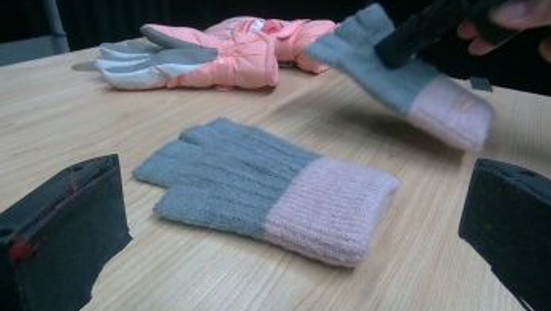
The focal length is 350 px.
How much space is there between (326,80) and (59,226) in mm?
384

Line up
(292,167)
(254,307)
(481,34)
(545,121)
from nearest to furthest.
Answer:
(254,307) < (292,167) < (481,34) < (545,121)

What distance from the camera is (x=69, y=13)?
1677mm

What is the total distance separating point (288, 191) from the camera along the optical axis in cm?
19.7

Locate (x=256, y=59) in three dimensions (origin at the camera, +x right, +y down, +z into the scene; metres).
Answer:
(-0.020, -0.098, 0.351)

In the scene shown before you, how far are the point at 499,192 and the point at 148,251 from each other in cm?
15.3

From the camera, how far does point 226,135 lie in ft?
0.855

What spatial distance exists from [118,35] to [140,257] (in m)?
2.057

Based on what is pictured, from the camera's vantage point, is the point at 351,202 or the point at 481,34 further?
the point at 481,34

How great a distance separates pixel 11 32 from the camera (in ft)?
4.663

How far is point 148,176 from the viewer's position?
0.724ft

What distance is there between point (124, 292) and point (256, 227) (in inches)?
2.67

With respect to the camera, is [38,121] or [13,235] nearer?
[13,235]

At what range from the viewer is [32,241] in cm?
5.8

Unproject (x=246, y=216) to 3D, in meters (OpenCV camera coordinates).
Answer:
(-0.015, 0.032, 0.181)

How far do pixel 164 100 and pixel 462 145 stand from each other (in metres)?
0.269

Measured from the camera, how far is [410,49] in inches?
10.33

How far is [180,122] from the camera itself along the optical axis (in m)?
0.301

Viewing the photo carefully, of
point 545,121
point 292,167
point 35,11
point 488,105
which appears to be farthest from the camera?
point 35,11

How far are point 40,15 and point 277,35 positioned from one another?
60.65 inches

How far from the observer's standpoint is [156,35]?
1.281 ft

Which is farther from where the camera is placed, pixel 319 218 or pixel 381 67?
pixel 381 67

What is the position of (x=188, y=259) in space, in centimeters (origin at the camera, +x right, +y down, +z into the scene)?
(-4.3, 5.2, 16.9)
